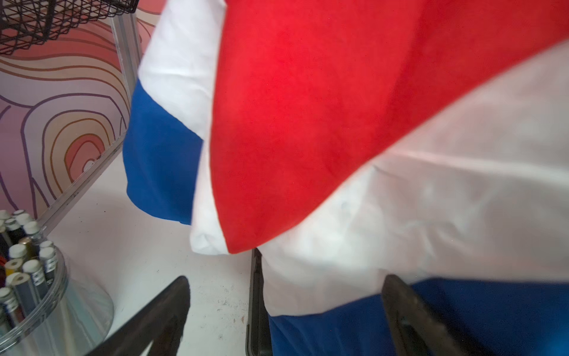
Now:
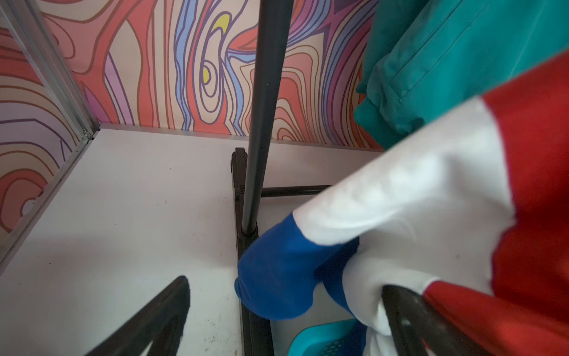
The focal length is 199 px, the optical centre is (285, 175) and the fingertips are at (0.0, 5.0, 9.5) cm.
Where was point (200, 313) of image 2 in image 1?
[215, 280]
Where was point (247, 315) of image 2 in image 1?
[257, 288]
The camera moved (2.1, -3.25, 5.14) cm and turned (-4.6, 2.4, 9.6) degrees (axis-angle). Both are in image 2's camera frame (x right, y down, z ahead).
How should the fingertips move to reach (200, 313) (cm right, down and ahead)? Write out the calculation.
In image 1: (215, 280)
Lens distortion: small
Without the rotation = (215, 280) rotated by (4.6, -2.4, -9.6) degrees = (225, 272)
Disparity in y = 272 - 313 = -41 px
Pixels from centre = 272 - 175 = 97 px
Depth = (focal length × move down - pixels from centre × move ahead) / disparity = (199 × (-3.25) - 97 × 5.14) / (-41) = (-646.75 - 498.58) / (-41) = -1145.33 / (-41) = 27.9 cm
Right of the camera ≈ -12.1 cm
Down from the camera ≈ 18.1 cm
From the fingertips = (right, down, depth) - fingertips = (-12.1, 18.1, 27.9) - (0.0, 5.0, 9.5) = (-12.1, 13.1, 18.4) cm
Is that point where the fingertips would close? no
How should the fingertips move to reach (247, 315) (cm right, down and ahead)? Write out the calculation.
In image 1: (257, 288)
Lens distortion: small
Without the rotation = (257, 288) rotated by (4.6, -2.4, -9.6) degrees = (267, 272)
Disparity in y = 272 - 315 = -43 px
Pixels from centre = 272 - 175 = 97 px
Depth = (focal length × move down - pixels from centre × move ahead) / disparity = (199 × (-3.25) - 97 × 5.14) / (-43) = (-646.75 - 498.58) / (-43) = -1145.33 / (-43) = 26.6 cm
Right of the camera ≈ -5.1 cm
Down from the camera ≈ 17.5 cm
From the fingertips = (right, down, depth) - fingertips = (-5.1, 17.5, 26.6) - (0.0, 5.0, 9.5) = (-5.1, 12.5, 17.1) cm
Is that point where the fingertips would close? no
